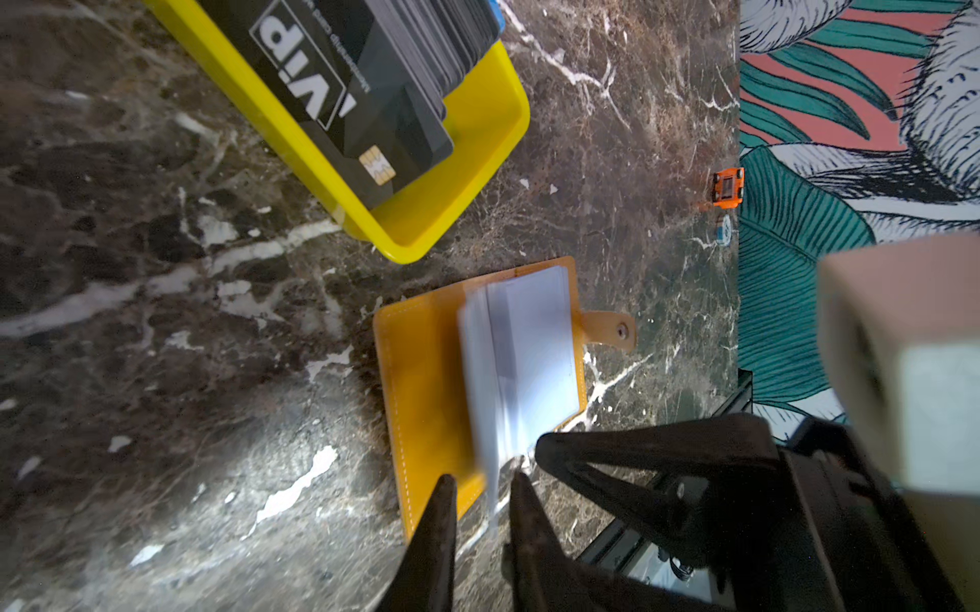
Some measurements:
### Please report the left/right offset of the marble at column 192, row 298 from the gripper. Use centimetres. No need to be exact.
9 cm left, more or less.

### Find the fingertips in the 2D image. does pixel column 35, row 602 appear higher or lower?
Pixel column 35, row 602 is lower in the 2D image.

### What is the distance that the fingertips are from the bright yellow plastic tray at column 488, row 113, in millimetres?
approx 143 mm

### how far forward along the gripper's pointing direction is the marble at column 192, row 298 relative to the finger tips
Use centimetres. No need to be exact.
Roughly 4 cm ahead of the tips.

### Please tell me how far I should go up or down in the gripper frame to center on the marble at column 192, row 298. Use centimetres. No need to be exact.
Go 4 cm up.

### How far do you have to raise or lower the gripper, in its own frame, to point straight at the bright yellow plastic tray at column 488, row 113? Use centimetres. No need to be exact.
The gripper should go 9 cm up.

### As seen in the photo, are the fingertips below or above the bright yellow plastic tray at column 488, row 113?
The fingertips appear below the bright yellow plastic tray at column 488, row 113 in the photo.

